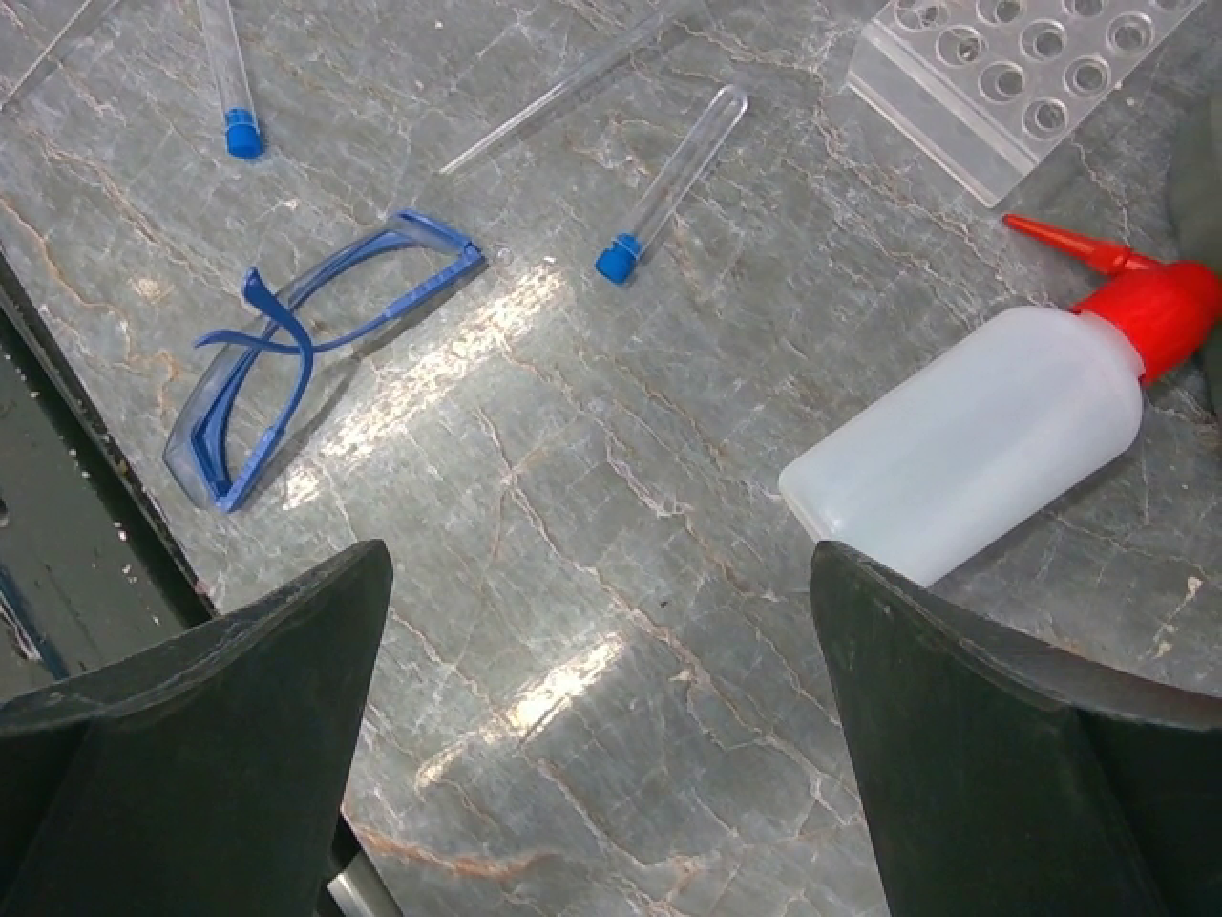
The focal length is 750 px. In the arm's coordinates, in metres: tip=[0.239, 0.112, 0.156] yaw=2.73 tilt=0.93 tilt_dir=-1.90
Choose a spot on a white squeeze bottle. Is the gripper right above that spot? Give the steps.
White squeeze bottle: at (1028, 405)
Spot straight below the gripper: (644, 537)
Gap right in the image: about 0.120 m
Gap up in the image: about 0.039 m
Image right, in the arm's axes = (cos(yaw), sin(yaw)) = (cos(2.73), sin(2.73)) = (-0.916, 0.400)
Image up, in the arm's axes = (-sin(yaw), cos(yaw)) = (-0.400, -0.916)
Move = gap right * image right + gap up * image up = 0.120 * (-0.916, 0.400) + 0.039 * (-0.400, -0.916) = (-0.126, 0.012) m
Goal = tip + move = (0.239, 0.112) + (-0.126, 0.012) = (0.113, 0.124) m
Distance to move = sqrt((-0.126)^2 + 0.012^2) = 0.127 m
Lined up (within 0.02 m)? 0.127 >= 0.02, so no
